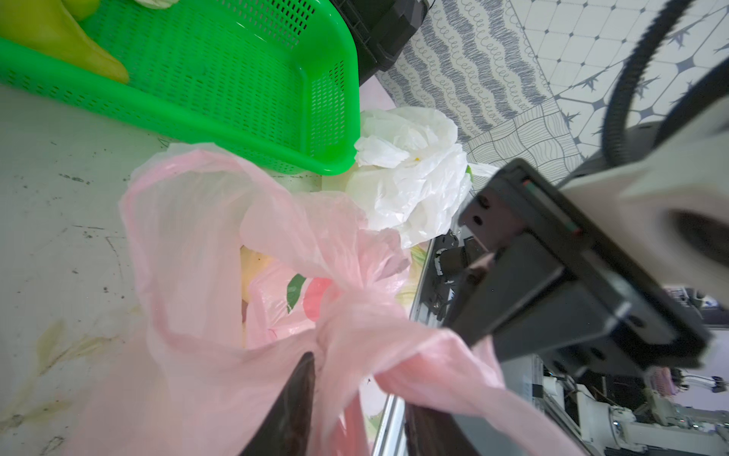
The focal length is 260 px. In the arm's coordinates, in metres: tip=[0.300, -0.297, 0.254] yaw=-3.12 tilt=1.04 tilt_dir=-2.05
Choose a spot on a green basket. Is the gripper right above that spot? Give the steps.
Green basket: at (241, 70)
Going straight down, the gripper lands at: (215, 345)
Error right in the image ≈ -0.032 m (measured parallel to the ground, though from here the point appears right of the landing spot)
Error up in the image ≈ 0.334 m
Image right, in the arm's axes = (cos(yaw), sin(yaw)) = (cos(-3.12), sin(-3.12)) = (-1.000, -0.022)
Image up, in the arm's axes = (-sin(yaw), cos(yaw)) = (0.022, -1.000)
Move = error right · image right + error up · image up = -0.032 · (-1.000, -0.022) + 0.334 · (0.022, -1.000) = (0.039, -0.333) m
Goal = tip + move = (0.300, -0.297) + (0.039, -0.333) = (0.339, -0.630) m
Length of the move = √(0.039² + (-0.333)²) = 0.335 m
Lined up (within 0.02 m)? 0.335 ≥ 0.02, so no
